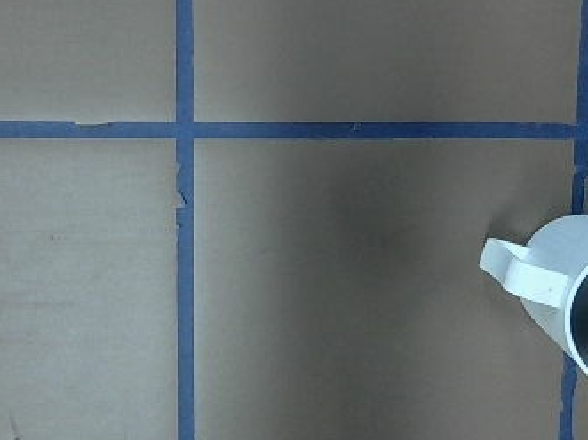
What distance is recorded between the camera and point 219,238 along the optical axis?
0.498 m

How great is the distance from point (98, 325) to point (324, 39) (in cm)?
21.9

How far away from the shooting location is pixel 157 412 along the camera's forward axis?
0.515 m

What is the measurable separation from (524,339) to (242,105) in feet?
0.748

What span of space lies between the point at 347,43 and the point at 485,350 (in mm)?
209

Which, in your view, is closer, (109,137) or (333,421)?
(109,137)

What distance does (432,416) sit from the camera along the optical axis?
52.3 cm

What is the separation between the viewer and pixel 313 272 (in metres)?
0.503

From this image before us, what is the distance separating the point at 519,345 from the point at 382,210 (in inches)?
4.84

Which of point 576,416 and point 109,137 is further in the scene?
point 576,416

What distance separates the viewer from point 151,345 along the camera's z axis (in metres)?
0.508

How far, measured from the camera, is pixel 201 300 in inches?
19.84

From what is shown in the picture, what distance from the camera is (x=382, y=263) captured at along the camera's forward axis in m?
0.504

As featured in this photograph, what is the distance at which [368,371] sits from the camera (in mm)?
516

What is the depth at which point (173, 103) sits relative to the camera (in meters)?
0.482

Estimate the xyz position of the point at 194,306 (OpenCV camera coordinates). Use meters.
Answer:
(-0.060, 0.052, 0.504)

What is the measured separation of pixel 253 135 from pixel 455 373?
0.640ft

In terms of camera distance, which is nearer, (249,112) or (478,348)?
(249,112)

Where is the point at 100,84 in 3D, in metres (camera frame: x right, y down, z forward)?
(-0.113, -0.079, 0.479)

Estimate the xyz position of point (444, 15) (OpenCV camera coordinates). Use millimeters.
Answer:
(89, -121, 479)

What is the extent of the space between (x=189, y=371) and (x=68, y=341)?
0.075 metres
